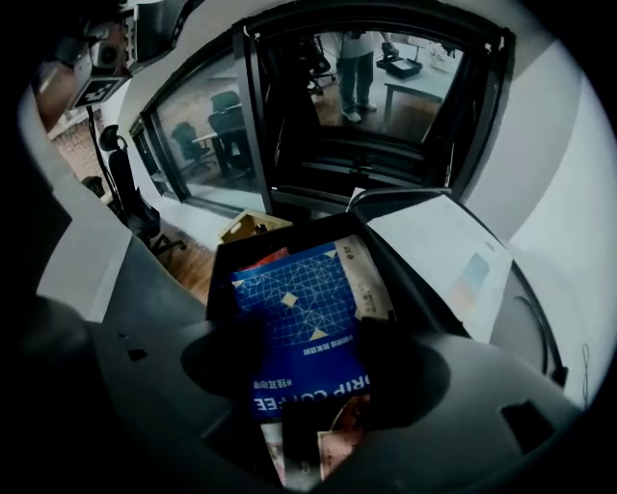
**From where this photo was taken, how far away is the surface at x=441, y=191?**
Approximately 12.3 centimeters.

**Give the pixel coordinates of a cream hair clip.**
Not visible.

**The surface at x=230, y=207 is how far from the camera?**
Approximately 128.4 centimeters.

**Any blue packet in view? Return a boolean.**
True

